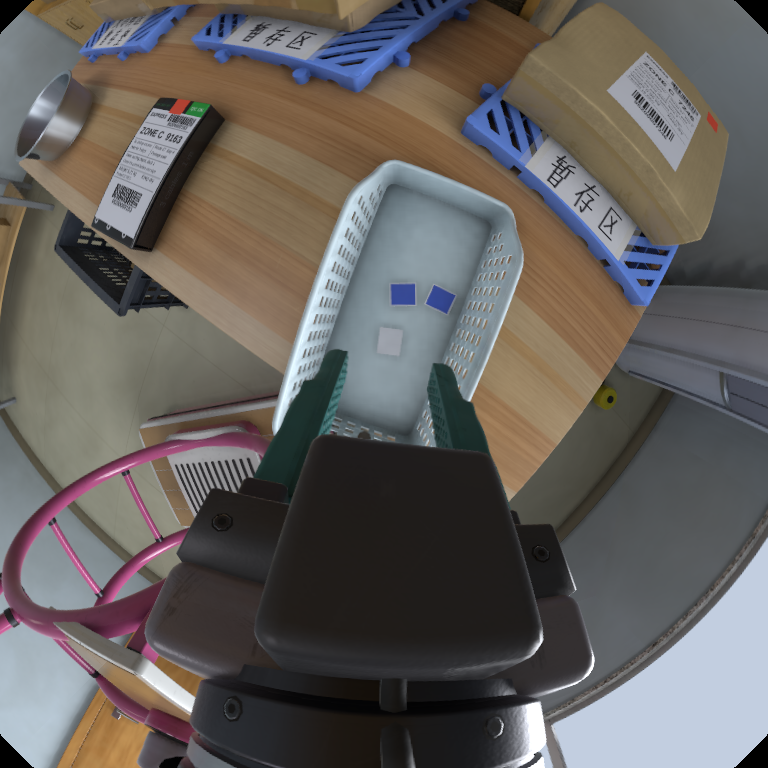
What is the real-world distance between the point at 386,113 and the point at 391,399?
0.320 m

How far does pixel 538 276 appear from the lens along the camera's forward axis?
0.296 meters

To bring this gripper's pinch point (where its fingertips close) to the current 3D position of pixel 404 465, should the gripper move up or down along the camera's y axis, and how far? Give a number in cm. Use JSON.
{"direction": "down", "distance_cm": 2.0}

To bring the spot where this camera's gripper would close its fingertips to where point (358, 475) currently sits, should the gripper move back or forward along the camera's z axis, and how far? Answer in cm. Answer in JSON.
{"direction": "back", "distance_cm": 12.6}

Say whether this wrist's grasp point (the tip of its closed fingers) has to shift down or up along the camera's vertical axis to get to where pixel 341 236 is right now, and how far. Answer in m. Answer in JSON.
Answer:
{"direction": "up", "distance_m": 0.104}

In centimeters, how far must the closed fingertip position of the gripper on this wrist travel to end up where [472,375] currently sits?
9.6

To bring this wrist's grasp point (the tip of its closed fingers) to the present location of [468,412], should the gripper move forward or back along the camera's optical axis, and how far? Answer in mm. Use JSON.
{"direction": "back", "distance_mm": 45}

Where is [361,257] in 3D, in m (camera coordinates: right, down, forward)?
(-0.022, -0.125, 0.293)

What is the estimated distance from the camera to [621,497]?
1046 mm

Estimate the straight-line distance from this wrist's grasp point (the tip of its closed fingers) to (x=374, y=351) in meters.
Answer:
0.151

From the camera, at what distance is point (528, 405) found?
1.088 ft

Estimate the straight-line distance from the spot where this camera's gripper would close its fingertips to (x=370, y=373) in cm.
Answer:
15.4

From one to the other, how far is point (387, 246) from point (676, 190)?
1.014 feet

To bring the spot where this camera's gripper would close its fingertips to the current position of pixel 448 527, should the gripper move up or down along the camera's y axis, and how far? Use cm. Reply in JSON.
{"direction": "down", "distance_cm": 2.5}

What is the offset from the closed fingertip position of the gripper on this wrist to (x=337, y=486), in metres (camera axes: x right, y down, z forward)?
(-0.009, 0.021, -0.128)

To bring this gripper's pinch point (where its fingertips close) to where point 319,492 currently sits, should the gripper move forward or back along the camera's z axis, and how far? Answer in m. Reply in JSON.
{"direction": "back", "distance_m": 0.130}

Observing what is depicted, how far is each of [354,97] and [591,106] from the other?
247mm

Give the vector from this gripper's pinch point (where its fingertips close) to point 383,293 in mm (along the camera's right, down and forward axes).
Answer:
(-3, -82, 134)

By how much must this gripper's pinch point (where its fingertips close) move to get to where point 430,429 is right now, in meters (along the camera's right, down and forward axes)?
(0.041, 0.050, 0.119)

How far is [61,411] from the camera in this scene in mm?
1146
